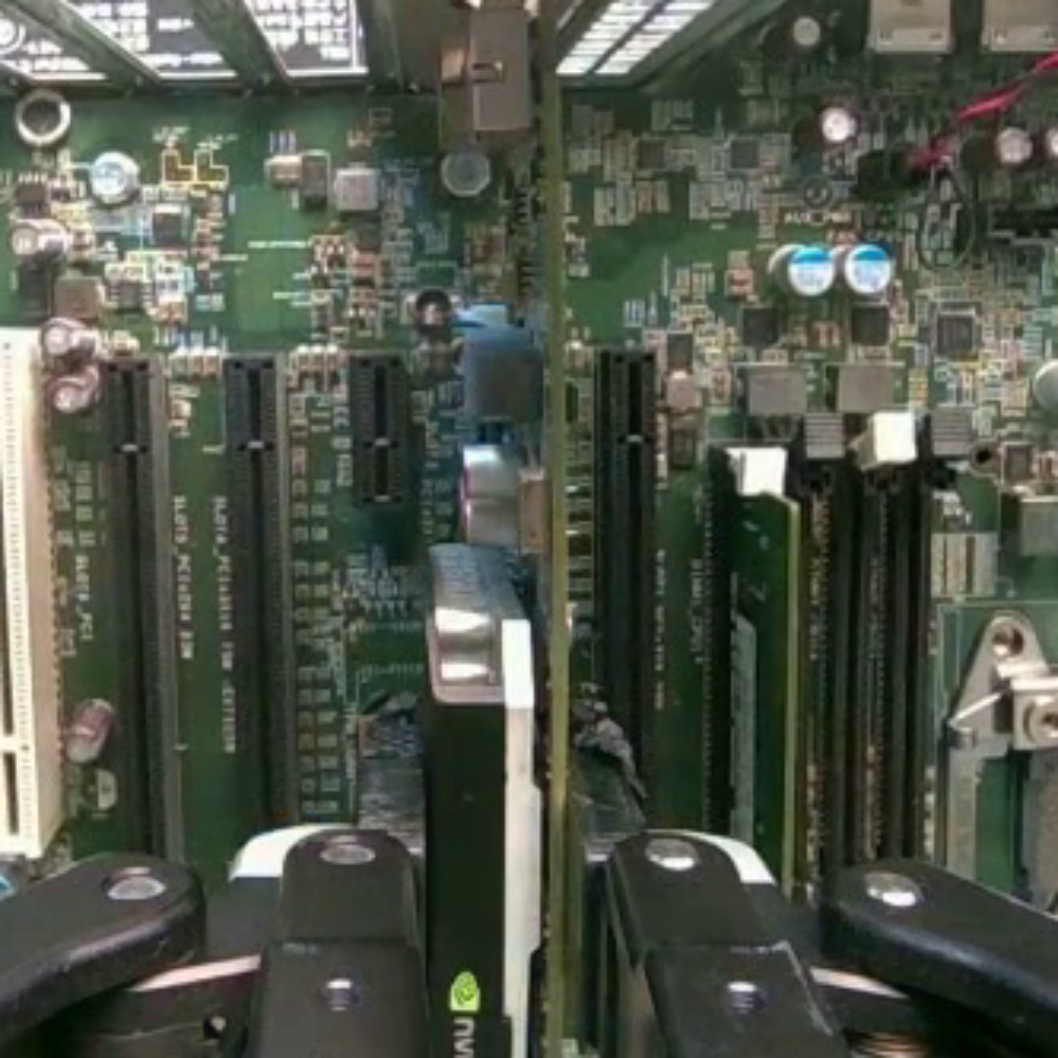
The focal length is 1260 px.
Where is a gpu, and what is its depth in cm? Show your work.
Position in the image: (484, 738)
Endpoints: (428, 822), (542, 820)
Span in the image = sqrt((542 - 428)^2 + (822 - 820)^2) = 114 px
Real span: about 1.2 cm
Depth = focal length * real span / span in the image = 1260 * 1.2 / 114 = 13.3 cm
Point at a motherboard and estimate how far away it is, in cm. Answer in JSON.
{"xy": [360, 389], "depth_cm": 20.8}
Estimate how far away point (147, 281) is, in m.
0.209
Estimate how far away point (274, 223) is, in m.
0.209
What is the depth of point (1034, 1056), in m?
0.087
